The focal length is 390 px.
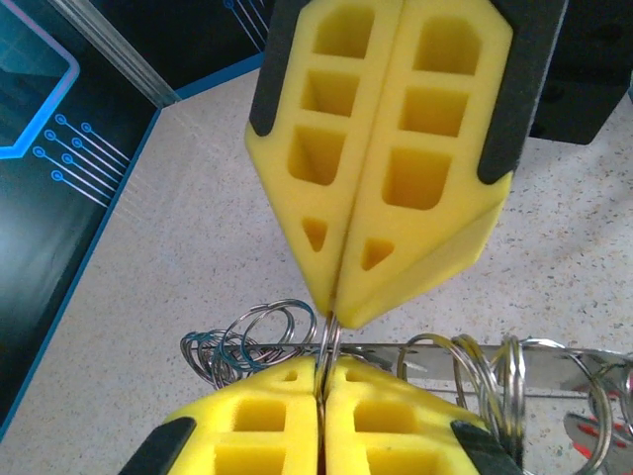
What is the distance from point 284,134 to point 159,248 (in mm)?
503

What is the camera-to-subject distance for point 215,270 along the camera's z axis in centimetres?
45.2

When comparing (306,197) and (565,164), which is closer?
(306,197)

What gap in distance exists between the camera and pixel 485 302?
289mm

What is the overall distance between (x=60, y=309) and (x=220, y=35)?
538mm

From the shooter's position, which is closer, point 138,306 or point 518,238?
point 518,238

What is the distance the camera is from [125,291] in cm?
51.9

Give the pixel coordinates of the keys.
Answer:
(513,396)

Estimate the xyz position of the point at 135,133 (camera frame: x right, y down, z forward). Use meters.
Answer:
(-0.361, -0.208, 0.765)

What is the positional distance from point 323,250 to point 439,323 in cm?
25.3

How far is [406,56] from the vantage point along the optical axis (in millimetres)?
68

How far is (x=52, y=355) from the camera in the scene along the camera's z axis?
1.717 feet

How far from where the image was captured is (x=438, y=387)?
0.887 feet

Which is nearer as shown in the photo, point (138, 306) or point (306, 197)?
point (306, 197)

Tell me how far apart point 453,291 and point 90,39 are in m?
0.769

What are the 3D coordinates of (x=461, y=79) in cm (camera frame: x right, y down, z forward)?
(2.4, -2.7, 6.5)

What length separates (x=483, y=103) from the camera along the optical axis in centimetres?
6.3

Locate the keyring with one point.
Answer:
(330, 342)

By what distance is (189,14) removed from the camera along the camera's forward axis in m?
0.669
